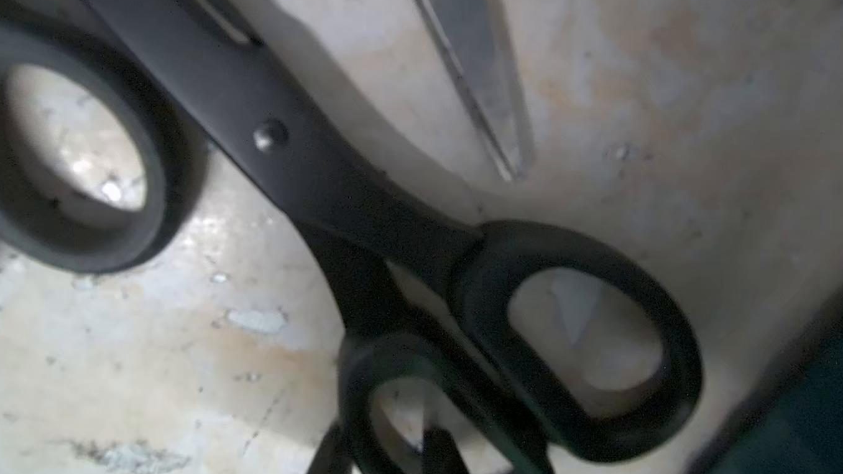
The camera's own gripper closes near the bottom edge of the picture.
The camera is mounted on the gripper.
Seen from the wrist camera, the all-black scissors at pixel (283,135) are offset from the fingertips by 0.015 m to the left.
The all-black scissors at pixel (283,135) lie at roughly 0.064 m from the camera.
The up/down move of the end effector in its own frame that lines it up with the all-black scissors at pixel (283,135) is 0.070 m up.
